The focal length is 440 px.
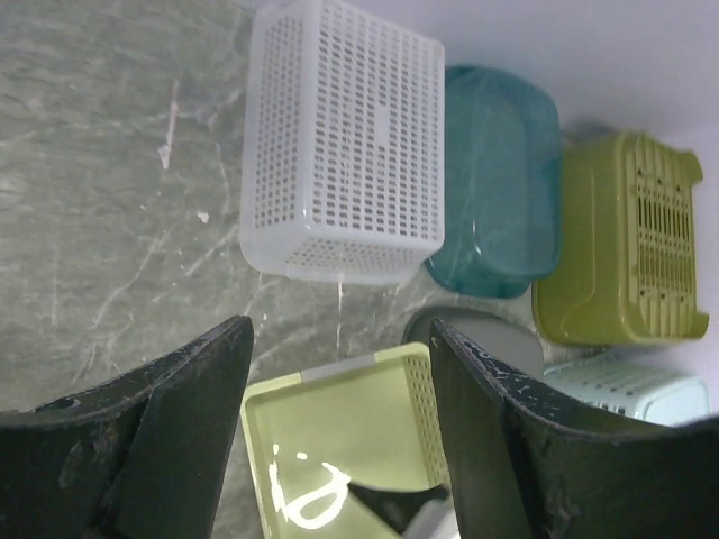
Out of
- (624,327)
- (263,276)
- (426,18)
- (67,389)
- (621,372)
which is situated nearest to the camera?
(67,389)

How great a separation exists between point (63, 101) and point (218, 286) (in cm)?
24.2

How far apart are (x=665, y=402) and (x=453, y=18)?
63.4 cm

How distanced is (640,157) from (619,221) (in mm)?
132

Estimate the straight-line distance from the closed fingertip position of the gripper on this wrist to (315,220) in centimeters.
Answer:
32.4

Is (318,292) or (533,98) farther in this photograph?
(533,98)

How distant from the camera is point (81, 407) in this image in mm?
74

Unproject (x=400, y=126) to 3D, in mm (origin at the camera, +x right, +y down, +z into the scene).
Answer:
(50, -175, 526)

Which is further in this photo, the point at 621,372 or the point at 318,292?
the point at 621,372

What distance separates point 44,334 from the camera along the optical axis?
416mm

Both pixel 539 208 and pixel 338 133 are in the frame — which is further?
pixel 539 208

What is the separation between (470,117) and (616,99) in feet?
1.040

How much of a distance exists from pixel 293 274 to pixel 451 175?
265 mm

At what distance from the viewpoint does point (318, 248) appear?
19.57 inches

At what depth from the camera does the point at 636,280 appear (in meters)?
0.676

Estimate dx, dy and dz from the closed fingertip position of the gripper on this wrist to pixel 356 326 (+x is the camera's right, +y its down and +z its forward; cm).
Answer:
(-0.4, 5.3, 44.0)

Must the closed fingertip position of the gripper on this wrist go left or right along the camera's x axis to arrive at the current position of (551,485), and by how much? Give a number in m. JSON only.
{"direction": "right", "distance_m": 0.024}

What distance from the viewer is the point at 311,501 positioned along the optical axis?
53.8 cm

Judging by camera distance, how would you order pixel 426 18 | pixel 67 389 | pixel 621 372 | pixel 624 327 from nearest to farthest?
pixel 67 389, pixel 426 18, pixel 624 327, pixel 621 372

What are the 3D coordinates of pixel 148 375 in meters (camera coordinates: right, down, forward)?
(-0.044, 0.022, 0.092)

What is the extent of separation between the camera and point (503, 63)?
0.666m

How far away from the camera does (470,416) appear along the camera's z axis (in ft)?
0.313

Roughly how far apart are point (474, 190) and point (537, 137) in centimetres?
18.1

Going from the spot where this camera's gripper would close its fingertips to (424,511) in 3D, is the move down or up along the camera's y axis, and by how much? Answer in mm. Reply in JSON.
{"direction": "down", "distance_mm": 172}

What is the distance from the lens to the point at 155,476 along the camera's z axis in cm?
8.0

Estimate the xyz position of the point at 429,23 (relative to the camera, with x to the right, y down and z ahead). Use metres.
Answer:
(0.095, -0.334, 0.584)

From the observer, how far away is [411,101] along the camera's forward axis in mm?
538
